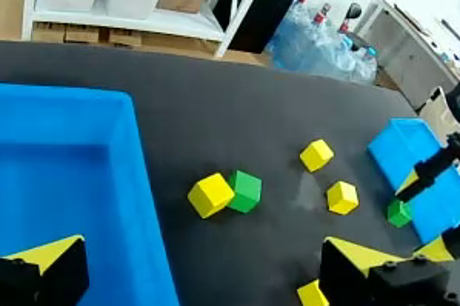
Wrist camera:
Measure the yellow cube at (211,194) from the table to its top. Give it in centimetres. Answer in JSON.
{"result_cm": 2.9}
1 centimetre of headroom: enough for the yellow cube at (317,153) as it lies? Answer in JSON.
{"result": false}
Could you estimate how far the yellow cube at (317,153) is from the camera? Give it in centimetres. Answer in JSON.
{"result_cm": 42.2}
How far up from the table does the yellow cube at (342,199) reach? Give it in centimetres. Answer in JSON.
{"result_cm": 3.0}
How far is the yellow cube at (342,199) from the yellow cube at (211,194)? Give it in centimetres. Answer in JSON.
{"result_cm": 18.8}
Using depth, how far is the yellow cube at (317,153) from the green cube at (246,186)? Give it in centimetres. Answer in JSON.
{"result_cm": 14.3}
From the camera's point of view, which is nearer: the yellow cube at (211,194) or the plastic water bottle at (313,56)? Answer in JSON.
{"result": "yellow cube"}
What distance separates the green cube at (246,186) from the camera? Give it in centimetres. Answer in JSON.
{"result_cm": 33.5}
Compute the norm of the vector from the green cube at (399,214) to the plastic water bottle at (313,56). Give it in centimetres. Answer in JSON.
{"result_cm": 152.4}
